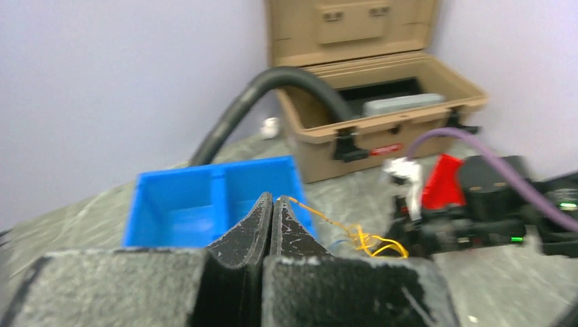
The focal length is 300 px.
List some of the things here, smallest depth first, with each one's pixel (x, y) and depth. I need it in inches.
1. blue plastic bin: [193, 206], 25.3 in
2. gray plastic object: [371, 108], 26.3 in
3. tan plastic case: [346, 43], 29.6 in
4. small white object: [270, 128], 31.6 in

